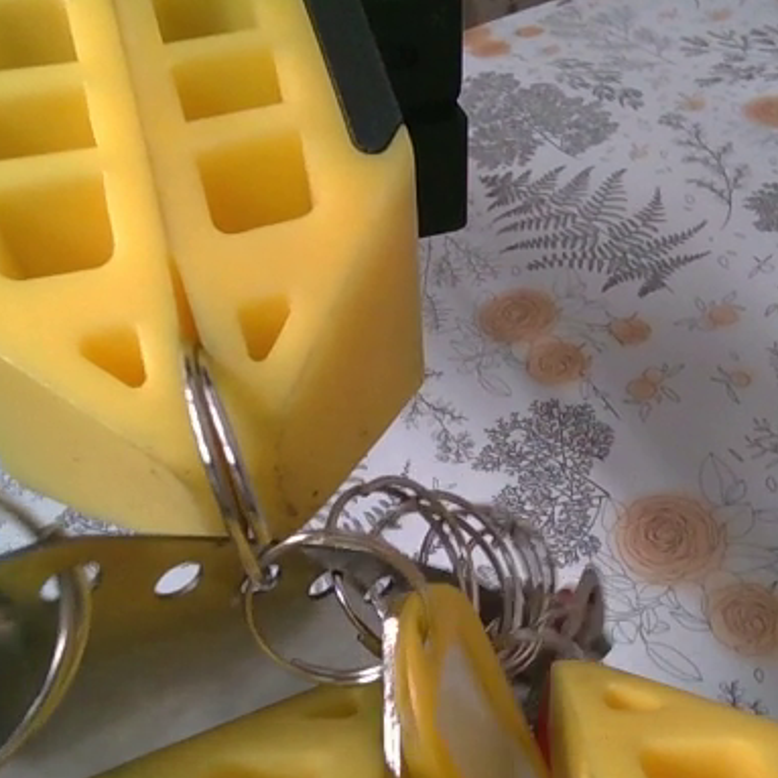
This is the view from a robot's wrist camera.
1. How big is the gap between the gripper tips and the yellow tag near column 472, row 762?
Around 1.5 centimetres.
